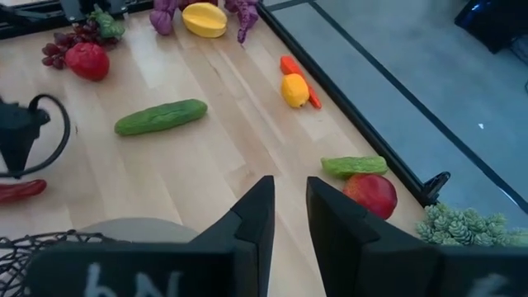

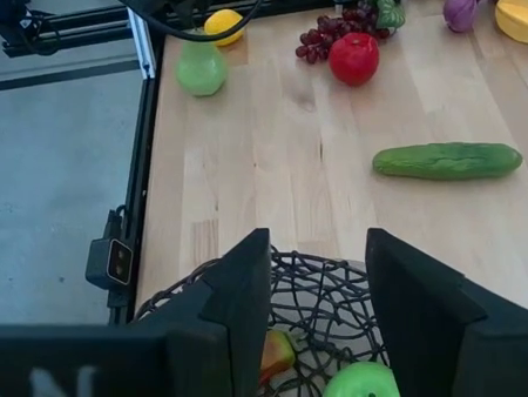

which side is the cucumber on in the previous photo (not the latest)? left
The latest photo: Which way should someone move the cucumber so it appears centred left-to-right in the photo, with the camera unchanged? left
